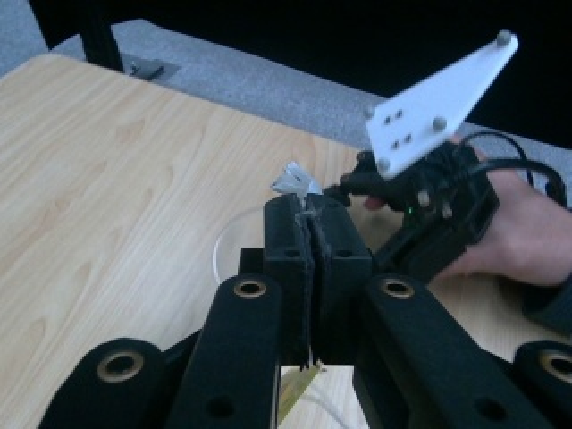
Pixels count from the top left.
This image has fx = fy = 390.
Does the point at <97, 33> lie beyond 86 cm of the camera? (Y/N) Y
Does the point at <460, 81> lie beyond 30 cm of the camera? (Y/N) N
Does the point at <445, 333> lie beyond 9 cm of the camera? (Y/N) N
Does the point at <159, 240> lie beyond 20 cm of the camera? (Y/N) Y
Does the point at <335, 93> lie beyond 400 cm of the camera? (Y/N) N
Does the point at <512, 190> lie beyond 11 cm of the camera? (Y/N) Y
